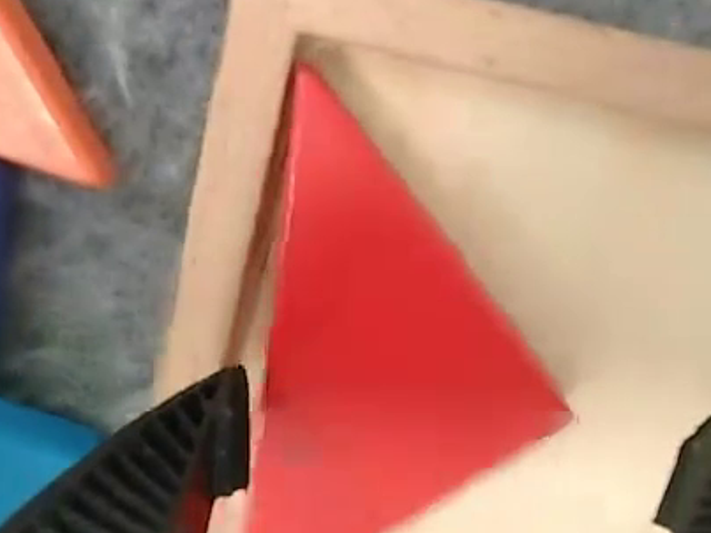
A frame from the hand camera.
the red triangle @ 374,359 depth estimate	5.3 in
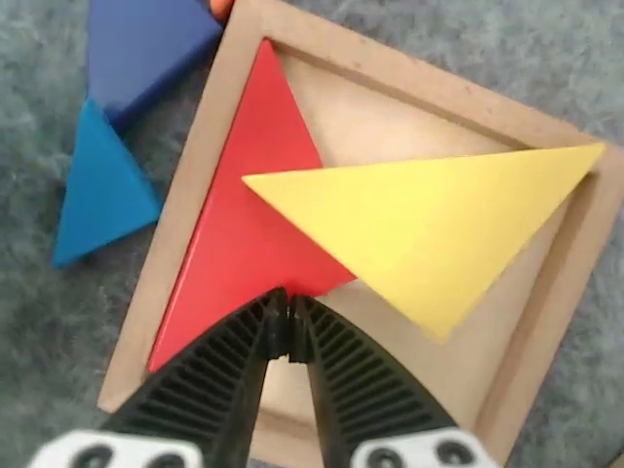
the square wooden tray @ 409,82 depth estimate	4.9 in
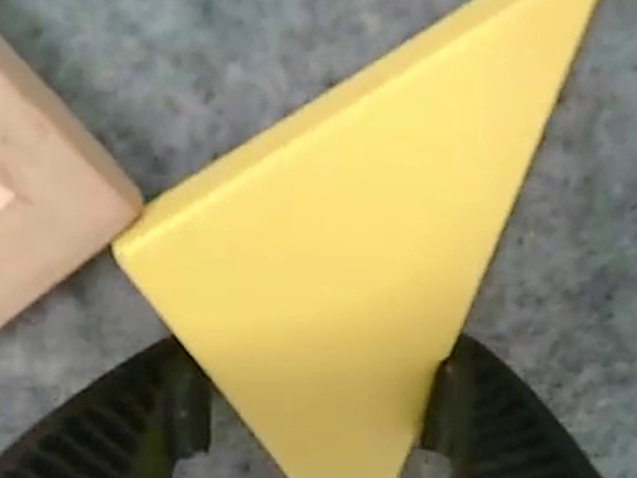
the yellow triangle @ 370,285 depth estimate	4.5 in
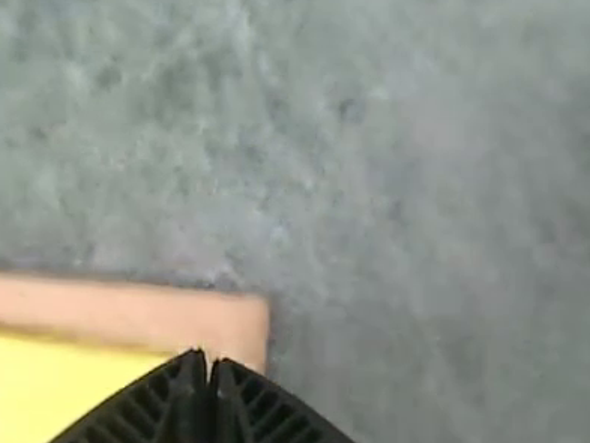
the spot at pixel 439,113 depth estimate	6.6 in
